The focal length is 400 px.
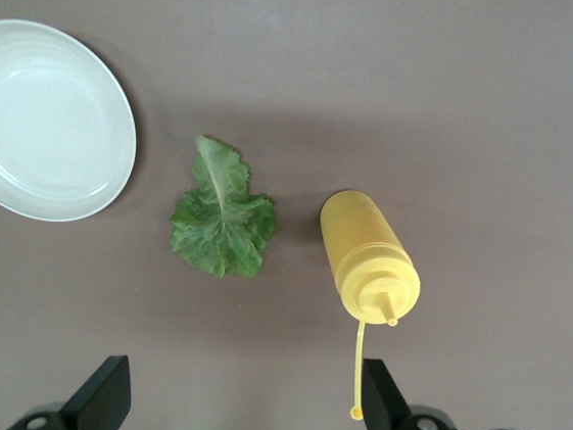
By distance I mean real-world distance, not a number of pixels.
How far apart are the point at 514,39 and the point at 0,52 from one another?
1.647 feet

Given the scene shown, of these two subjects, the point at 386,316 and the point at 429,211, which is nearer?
the point at 386,316

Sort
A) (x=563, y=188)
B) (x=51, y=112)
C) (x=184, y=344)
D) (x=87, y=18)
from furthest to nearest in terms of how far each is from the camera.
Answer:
(x=184, y=344) > (x=563, y=188) > (x=51, y=112) > (x=87, y=18)

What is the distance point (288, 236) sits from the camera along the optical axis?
1.534 ft

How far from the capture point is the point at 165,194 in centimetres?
44.6

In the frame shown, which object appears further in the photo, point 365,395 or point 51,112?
point 51,112

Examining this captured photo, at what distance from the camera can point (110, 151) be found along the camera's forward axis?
41.8 centimetres

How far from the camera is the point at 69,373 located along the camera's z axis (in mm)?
533

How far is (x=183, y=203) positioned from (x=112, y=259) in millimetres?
119

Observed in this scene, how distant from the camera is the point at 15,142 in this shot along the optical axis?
0.41m

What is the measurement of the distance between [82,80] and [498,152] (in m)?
0.44

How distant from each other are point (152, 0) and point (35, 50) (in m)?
0.13

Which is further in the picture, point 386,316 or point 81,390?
point 386,316

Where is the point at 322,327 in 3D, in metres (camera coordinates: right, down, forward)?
(0.046, 0.147, 0.514)

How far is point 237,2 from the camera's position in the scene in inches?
14.86

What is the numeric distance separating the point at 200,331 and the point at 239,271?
112 mm

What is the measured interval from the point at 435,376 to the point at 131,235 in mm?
448

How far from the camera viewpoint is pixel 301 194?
448 millimetres

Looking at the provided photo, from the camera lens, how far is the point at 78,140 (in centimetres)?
41.6

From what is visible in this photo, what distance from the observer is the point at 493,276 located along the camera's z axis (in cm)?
49.0

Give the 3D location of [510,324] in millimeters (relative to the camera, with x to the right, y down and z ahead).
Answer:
(292, 143, 517)

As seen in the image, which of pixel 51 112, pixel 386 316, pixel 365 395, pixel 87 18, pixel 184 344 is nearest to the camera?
pixel 365 395

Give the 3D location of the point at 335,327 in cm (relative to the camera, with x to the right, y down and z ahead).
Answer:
(6.4, 14.7, 51.4)
